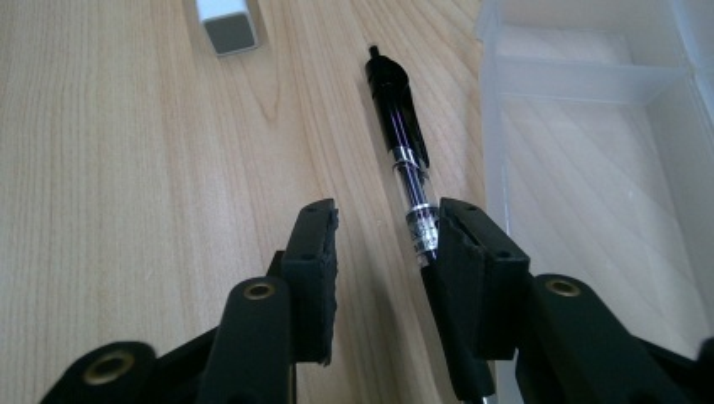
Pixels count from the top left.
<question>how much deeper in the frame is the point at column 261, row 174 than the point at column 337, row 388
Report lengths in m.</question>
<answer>My estimate is 0.03 m.</answer>
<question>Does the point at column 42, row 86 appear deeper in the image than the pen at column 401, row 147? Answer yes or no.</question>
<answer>yes</answer>
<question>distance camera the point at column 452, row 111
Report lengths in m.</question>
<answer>The camera is 0.15 m from the point at column 452, row 111.</answer>
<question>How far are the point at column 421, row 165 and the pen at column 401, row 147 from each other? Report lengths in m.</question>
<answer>Straight line: 0.01 m.</answer>
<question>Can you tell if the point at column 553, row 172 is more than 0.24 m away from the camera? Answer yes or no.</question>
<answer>no</answer>
